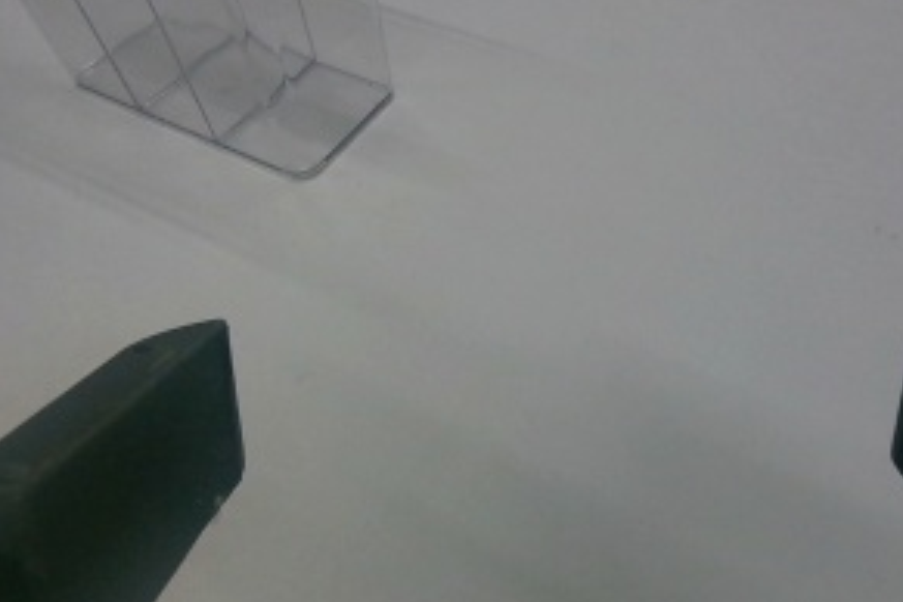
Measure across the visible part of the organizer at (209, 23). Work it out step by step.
Actual size ~ 12.8 cm
Edge pixels: (57, 52), (386, 52)
Size in pixels = 386 - 57 = 329 px
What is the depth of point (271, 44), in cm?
20.3
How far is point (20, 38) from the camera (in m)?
0.299
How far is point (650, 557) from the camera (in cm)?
16.5
